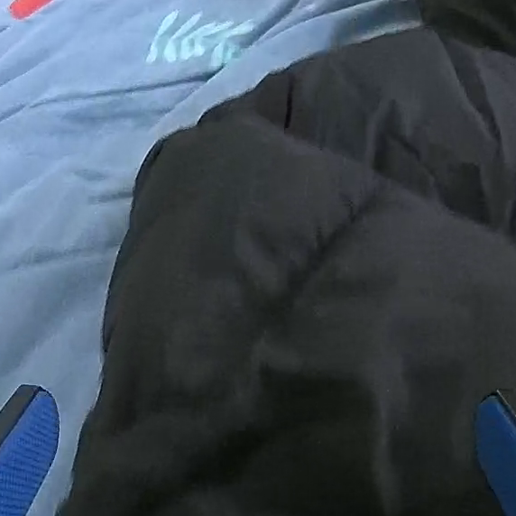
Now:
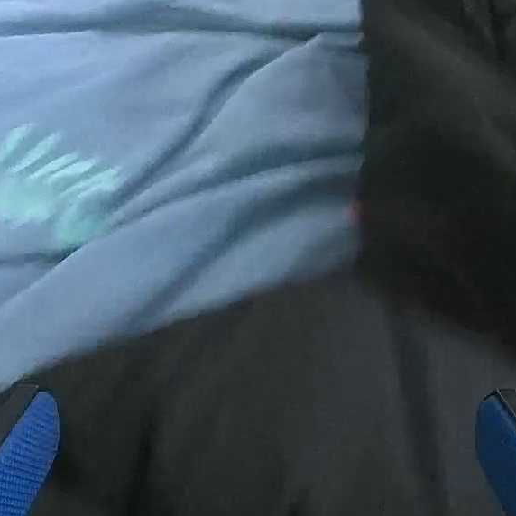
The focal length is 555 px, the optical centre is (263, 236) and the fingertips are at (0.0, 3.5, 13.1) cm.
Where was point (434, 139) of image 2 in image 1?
out of view
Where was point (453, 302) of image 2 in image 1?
[489, 35]
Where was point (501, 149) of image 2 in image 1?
out of view
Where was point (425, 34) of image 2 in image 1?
out of view
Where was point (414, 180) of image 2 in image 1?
out of view
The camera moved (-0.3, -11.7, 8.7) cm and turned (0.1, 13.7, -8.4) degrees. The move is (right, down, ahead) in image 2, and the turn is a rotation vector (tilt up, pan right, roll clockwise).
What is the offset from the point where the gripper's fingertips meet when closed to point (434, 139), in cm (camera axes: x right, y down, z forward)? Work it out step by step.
Match in image 1: out of view, so can't triangulate
Depth: about 20.9 cm
Right of the camera: about 6.7 cm
Down from the camera: about -3.8 cm
Offset = (right, down, depth) - fingertips = (6.7, -3.8, 20.9) - (0.0, 3.5, 13.1) = (6.7, -7.3, 7.8) cm
Between the fingers? no
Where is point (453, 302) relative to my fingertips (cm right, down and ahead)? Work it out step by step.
Match in image 1: (489, 35)
Lens distortion: too large to triangulate
Depth: about 19.9 cm
Right of the camera: about 7.1 cm
Down from the camera: about 2.5 cm
Offset = (right, down, depth) - fingertips = (7.1, 2.5, 19.9) - (0.0, 3.5, 13.1) = (7.1, -1.0, 6.8) cm
Between the fingers? no
